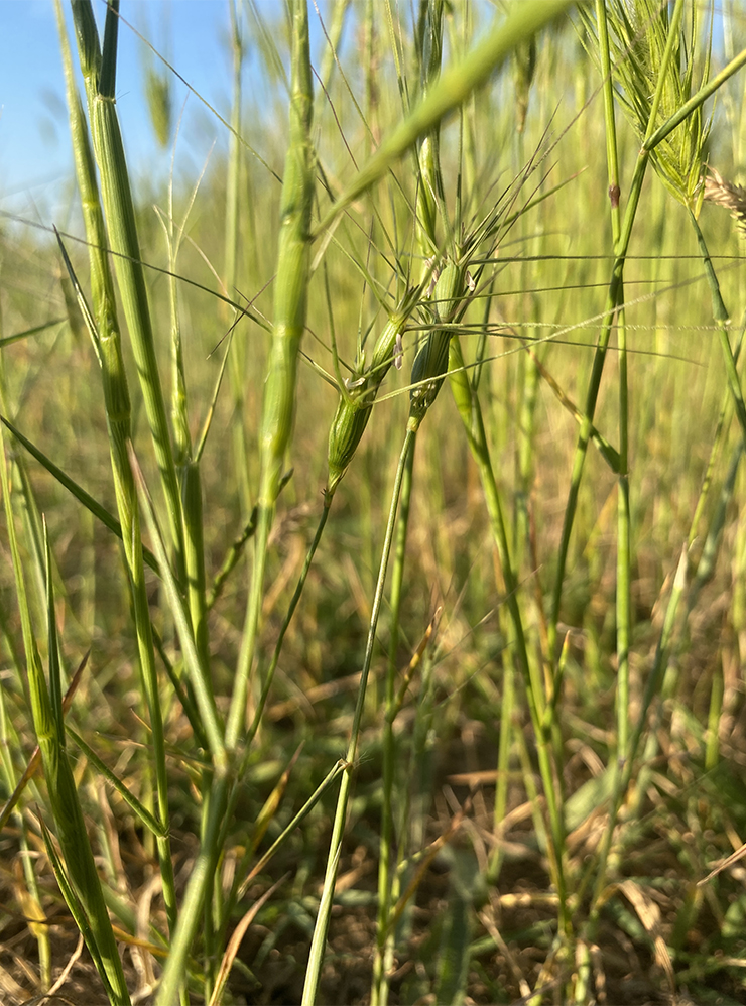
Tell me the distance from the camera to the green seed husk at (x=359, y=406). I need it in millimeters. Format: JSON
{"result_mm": 98}
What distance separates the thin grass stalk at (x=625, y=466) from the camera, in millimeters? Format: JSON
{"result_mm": 138}
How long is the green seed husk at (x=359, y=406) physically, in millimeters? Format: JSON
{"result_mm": 25}
